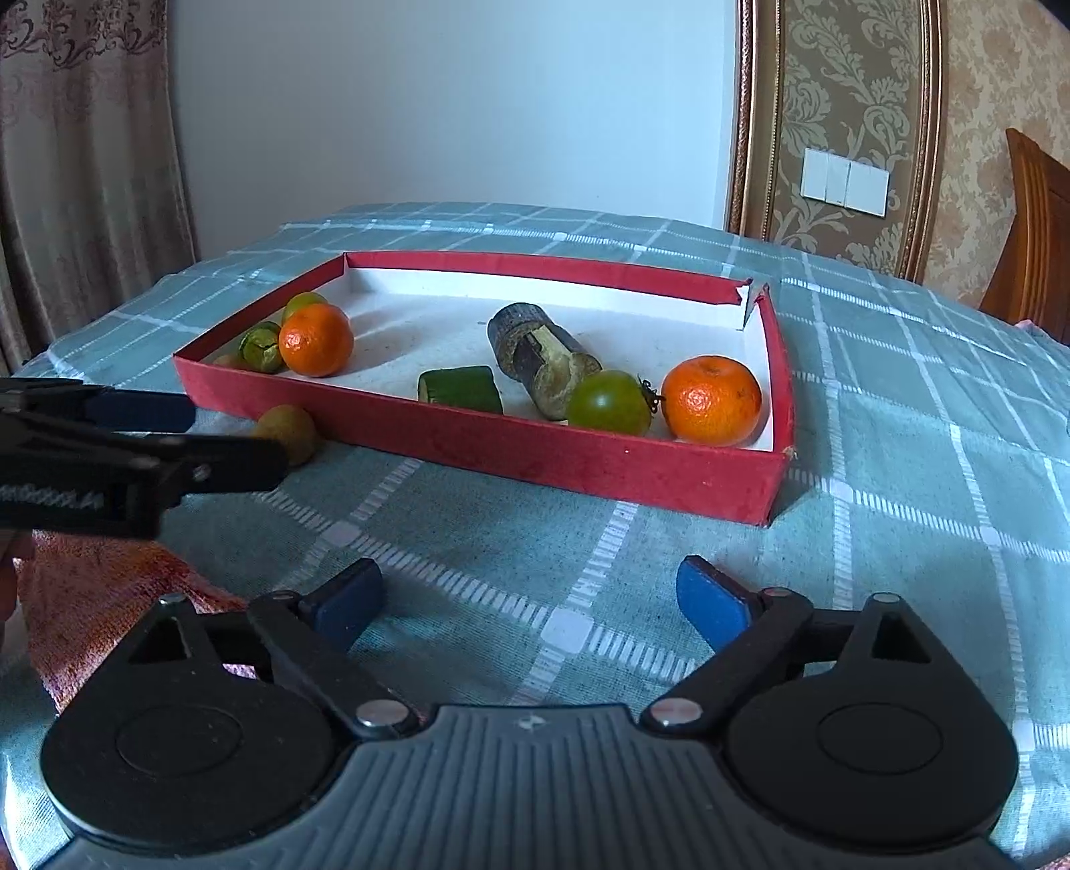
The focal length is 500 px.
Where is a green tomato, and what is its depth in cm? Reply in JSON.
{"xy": [607, 400], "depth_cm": 19.6}
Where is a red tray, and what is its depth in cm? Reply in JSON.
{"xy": [421, 309], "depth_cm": 33.8}
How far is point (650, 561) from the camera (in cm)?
16.5
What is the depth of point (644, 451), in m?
0.168
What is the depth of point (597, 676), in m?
0.131
